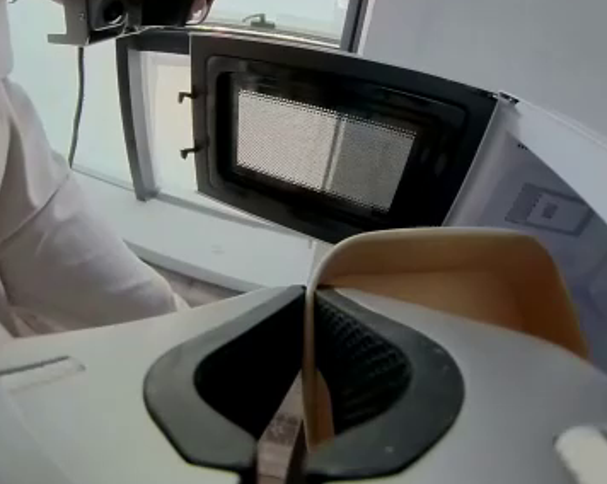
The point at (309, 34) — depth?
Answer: 86.7 cm.
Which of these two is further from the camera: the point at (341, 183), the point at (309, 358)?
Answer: The point at (341, 183).
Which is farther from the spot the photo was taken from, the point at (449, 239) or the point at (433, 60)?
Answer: The point at (433, 60).
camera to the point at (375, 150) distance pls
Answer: 26.5 cm.
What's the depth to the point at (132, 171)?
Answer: 112.4 cm.
